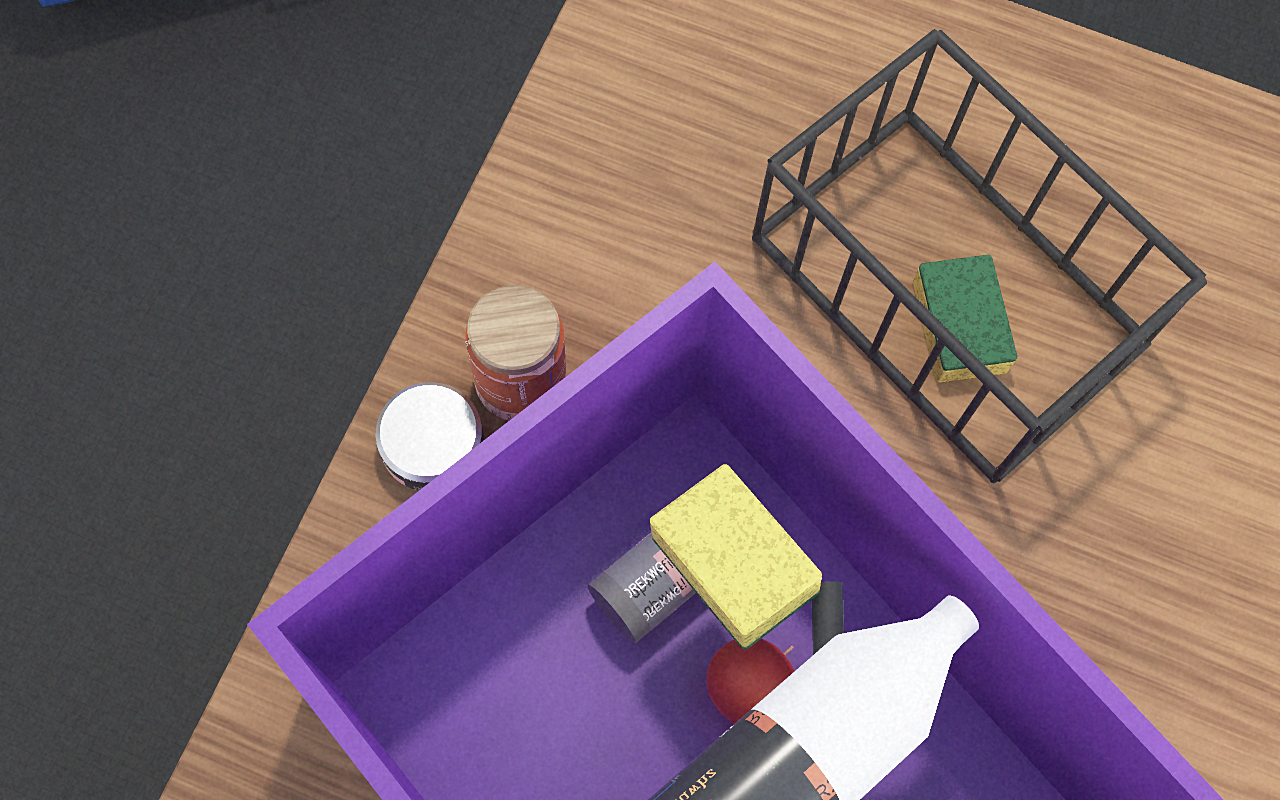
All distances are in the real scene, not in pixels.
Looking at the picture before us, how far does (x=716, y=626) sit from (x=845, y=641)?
223 millimetres

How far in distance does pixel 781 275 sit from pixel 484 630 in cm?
39.5

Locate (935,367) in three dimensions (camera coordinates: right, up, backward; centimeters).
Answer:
(24.8, 2.7, -126.6)

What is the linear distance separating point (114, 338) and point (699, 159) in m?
1.216

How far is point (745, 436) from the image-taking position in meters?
1.222

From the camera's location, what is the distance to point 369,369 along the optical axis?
2.216 metres

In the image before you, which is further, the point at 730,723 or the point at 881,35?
the point at 881,35

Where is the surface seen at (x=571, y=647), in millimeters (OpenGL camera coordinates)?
(-54, -194, -1185)

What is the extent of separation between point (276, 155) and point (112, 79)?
29.7 centimetres

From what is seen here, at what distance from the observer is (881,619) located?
119.9 cm

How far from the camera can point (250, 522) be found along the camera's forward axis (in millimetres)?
2133

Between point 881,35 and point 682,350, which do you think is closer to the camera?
point 682,350

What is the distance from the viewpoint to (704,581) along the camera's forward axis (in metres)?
1.015

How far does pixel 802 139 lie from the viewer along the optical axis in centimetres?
119.3

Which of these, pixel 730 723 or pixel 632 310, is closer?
pixel 730 723

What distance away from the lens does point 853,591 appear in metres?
1.206

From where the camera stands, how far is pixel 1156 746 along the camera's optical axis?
0.955m
